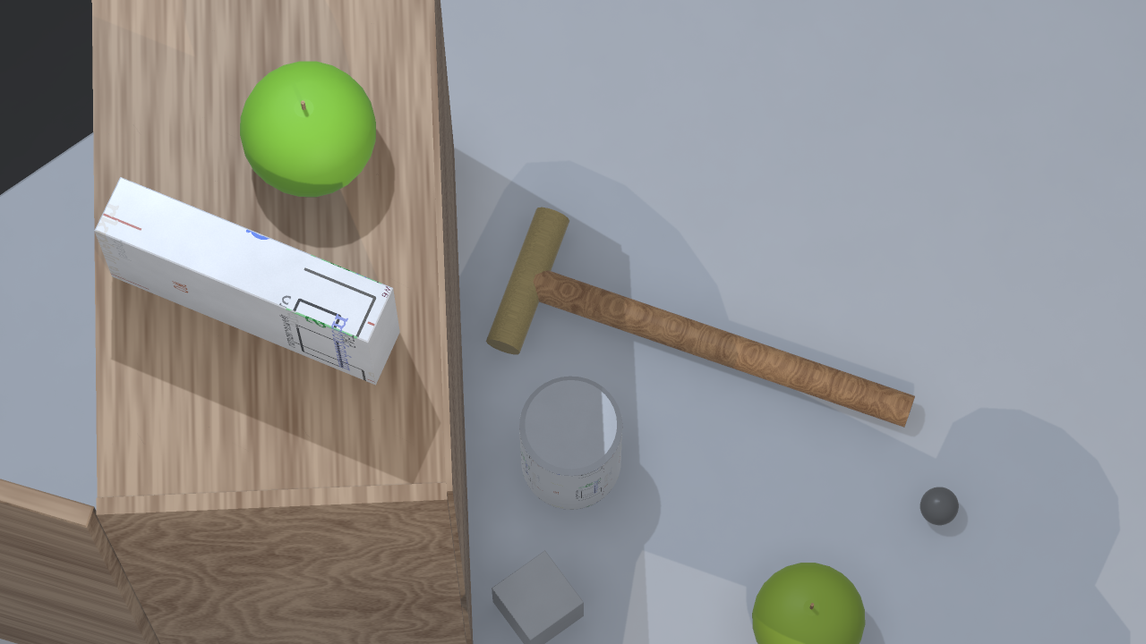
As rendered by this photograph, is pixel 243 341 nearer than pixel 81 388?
Yes

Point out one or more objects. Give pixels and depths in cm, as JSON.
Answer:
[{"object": "hammer", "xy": [669, 329], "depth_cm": 291.3}, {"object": "box", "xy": [248, 280], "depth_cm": 231.9}]

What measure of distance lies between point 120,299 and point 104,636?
1.284 feet

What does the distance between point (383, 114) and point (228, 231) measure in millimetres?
167

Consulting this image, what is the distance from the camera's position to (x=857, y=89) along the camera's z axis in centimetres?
299.3

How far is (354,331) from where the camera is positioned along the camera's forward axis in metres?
2.310

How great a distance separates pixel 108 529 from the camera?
241.1 cm

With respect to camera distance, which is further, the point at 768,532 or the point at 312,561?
the point at 768,532

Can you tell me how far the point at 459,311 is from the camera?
2912 millimetres

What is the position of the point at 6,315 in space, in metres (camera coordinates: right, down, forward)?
(-0.425, -0.005, 2.942)

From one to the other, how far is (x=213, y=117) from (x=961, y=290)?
726mm

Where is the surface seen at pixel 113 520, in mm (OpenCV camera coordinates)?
(-280, 121, 2390)

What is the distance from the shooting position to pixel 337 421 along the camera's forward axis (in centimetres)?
239.2

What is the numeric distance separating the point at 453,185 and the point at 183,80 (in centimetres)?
45.2

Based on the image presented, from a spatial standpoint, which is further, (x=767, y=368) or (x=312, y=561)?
(x=767, y=368)

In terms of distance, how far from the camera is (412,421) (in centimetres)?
239.2

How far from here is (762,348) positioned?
2.910 meters

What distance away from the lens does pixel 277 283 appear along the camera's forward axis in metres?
2.319
